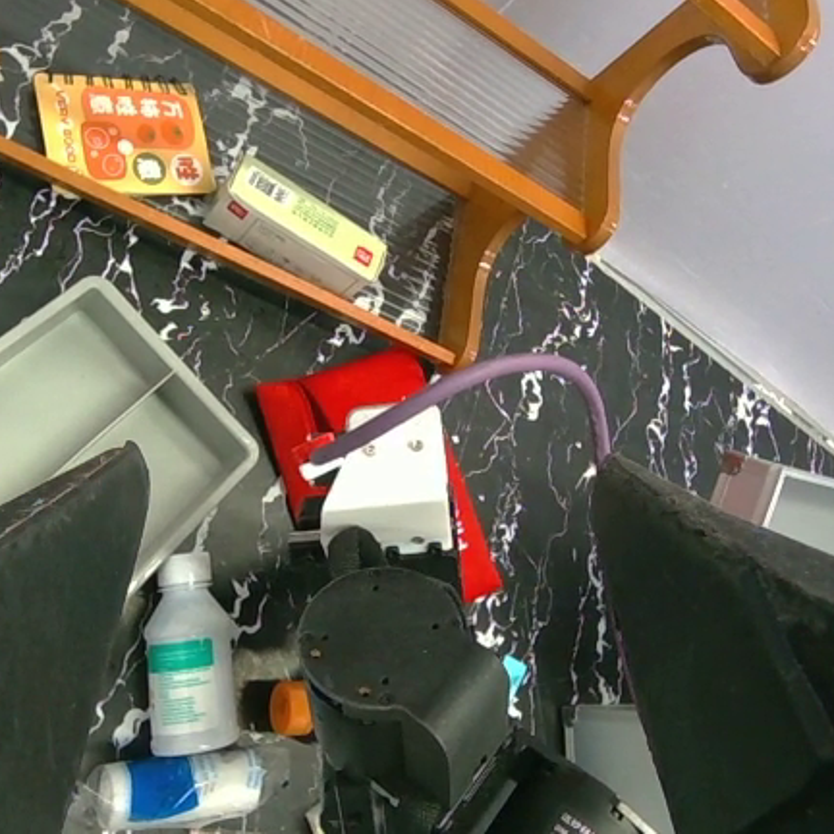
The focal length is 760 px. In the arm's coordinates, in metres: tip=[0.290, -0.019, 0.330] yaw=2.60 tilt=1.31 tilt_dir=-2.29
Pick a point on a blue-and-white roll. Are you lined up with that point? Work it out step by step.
Blue-and-white roll: at (176, 788)
Spot straight below the gripper: (37, 596)
Offset right in the image ≈ 0.074 m
Offset up in the image ≈ -0.090 m
Image right, in the arm's axes = (cos(yaw), sin(yaw)) = (cos(2.60), sin(2.60)) = (-0.857, 0.516)
Image up, in the arm's axes = (-sin(yaw), cos(yaw)) = (-0.516, -0.857)
Move = offset right * image right + offset up * image up = 0.074 * (-0.857, 0.516) + (-0.090) * (-0.516, -0.857) = (-0.017, 0.115) m
Target = tip + move = (0.290, -0.019) + (-0.017, 0.115) = (0.273, 0.096) m
Distance to move = sqrt((-0.017)^2 + 0.115^2) = 0.116 m
Lined up (within 0.02 m)? 0.116 >= 0.02, so no
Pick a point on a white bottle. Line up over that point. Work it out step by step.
White bottle: at (190, 659)
Spot straight below the gripper: (37, 596)
Offset right in the image ≈ 0.070 m
Offset up in the image ≈ -0.029 m
Image right, in the arm's axes = (cos(yaw), sin(yaw)) = (cos(2.60), sin(2.60)) = (-0.857, 0.516)
Image up, in the arm's axes = (-sin(yaw), cos(yaw)) = (-0.516, -0.857)
Move = offset right * image right + offset up * image up = 0.070 * (-0.857, 0.516) + (-0.029) * (-0.516, -0.857) = (-0.045, 0.061) m
Target = tip + move = (0.290, -0.019) + (-0.045, 0.061) = (0.245, 0.042) m
Distance to move = sqrt((-0.045)^2 + 0.061^2) = 0.076 m
Lined up before moving (within 0.02 m)? 0.076 >= 0.02, so no
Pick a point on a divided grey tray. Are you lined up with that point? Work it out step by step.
Divided grey tray: at (4, 410)
Spot straight below the gripper: (37, 596)
Offset right in the image ≈ -0.032 m
Offset up in the image ≈ 0.096 m
Image right, in the arm's axes = (cos(yaw), sin(yaw)) = (cos(2.60), sin(2.60)) = (-0.857, 0.516)
Image up, in the arm's axes = (-sin(yaw), cos(yaw)) = (-0.516, -0.857)
Move = offset right * image right + offset up * image up = -0.032 * (-0.857, 0.516) + 0.096 * (-0.516, -0.857) = (-0.022, -0.099) m
Target = tip + move = (0.290, -0.019) + (-0.022, -0.099) = (0.268, -0.118) m
Distance to move = sqrt((-0.022)^2 + (-0.099)^2) = 0.101 m
Lined up (within 0.02 m)? 0.101 >= 0.02, so no
